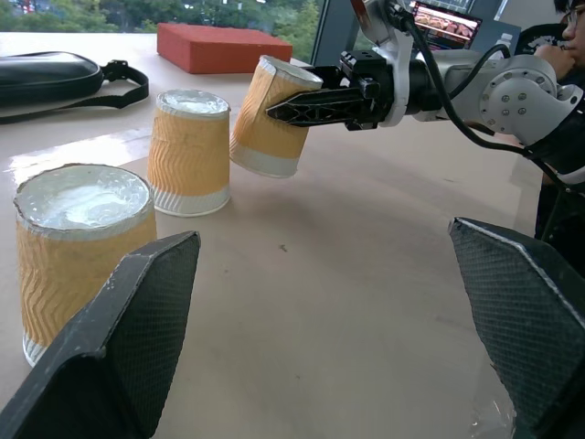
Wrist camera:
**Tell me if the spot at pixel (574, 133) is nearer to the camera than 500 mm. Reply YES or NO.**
YES

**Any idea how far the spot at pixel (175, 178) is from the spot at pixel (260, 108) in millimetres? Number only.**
89

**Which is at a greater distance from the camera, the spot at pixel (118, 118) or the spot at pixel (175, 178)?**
spot at pixel (118, 118)

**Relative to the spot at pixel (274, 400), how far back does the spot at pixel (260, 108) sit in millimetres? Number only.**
115

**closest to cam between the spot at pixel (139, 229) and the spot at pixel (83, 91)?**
spot at pixel (139, 229)

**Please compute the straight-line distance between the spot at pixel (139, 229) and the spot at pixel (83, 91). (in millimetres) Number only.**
345

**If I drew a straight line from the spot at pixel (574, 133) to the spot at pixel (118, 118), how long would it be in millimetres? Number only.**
447

